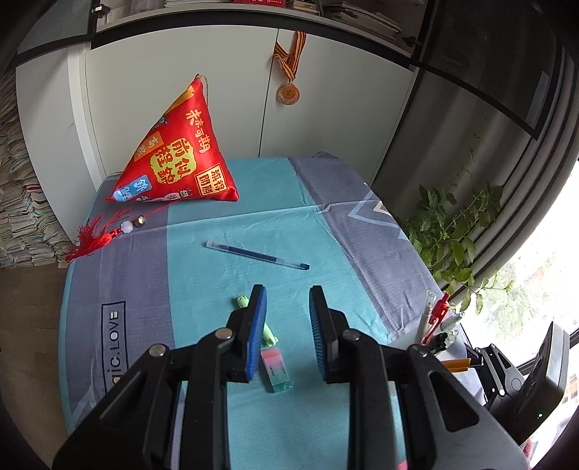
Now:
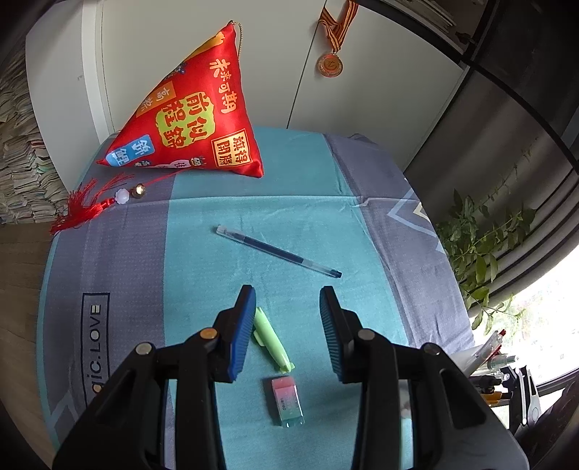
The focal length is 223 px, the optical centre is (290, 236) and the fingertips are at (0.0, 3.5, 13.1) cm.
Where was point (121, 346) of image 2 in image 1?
[137, 340]
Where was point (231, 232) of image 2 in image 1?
[217, 244]
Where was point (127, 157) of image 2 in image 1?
[130, 194]
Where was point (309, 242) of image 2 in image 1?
[280, 245]
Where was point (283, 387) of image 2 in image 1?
[271, 356]
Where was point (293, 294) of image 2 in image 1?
[271, 285]
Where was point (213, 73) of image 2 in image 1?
[190, 122]
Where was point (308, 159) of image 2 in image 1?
[275, 181]
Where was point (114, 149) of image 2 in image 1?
[119, 188]
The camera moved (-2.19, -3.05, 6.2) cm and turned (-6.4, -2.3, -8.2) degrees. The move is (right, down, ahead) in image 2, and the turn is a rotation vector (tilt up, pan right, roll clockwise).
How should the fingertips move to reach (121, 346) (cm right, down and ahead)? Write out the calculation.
In image 1: (137, 340)
Lens distortion: too large to triangulate
Depth by eye ≈ 14.1 cm
Right of the camera ≈ -15.6 cm
Down from the camera ≈ 10.1 cm
From the fingertips = (right, down, depth) - fingertips = (-15.6, 10.1, 14.1) - (0.0, 3.5, 13.1) = (-15.6, 6.6, 1.0) cm
Is that point where the fingertips would close? no
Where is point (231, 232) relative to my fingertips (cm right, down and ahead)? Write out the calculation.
In image 1: (217, 244)
Lens distortion: small
Without the rotation = (217, 244) rotated by (6.4, 2.3, 8.2) degrees = (228, 209)
Shift in y = 209 - 232 = -23 px
Pixels from centre = 209 - 236 = -27 px
Depth = (focal length × move down - pixels from centre × move ahead) / shift = (223 × (-3.05) - (-27) × 6.2) / (-23) = (-680.15 - (-167.4)) / (-23) = -512.75 / (-23) = 22.3 cm
Right of the camera ≈ -6.1 cm
Down from the camera ≈ -0.4 cm
From the fingertips = (right, down, depth) - fingertips = (-6.1, -0.4, 22.3) - (0.0, 3.5, 13.1) = (-6.1, -3.9, 9.2) cm
Is that point where the fingertips would close? no
